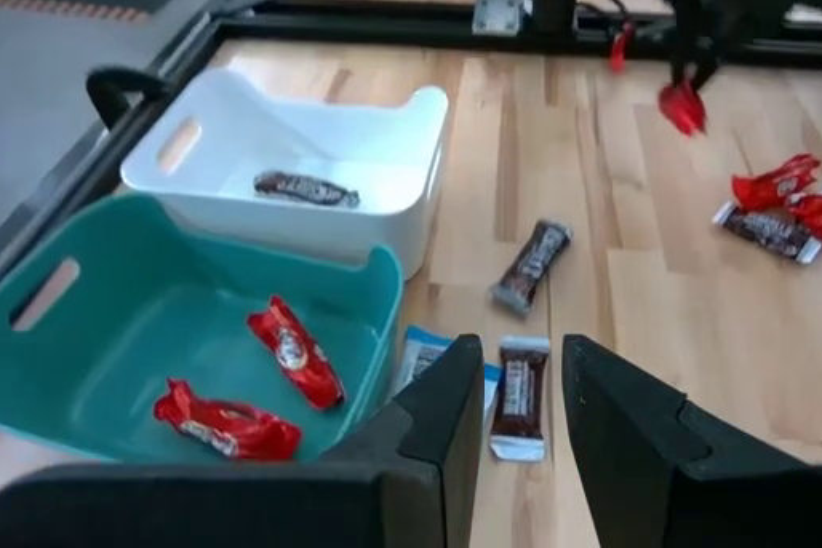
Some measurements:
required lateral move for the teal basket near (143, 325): left
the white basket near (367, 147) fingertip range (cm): 36
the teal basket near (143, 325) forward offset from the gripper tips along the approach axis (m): 0.21
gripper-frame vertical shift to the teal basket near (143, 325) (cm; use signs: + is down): 10
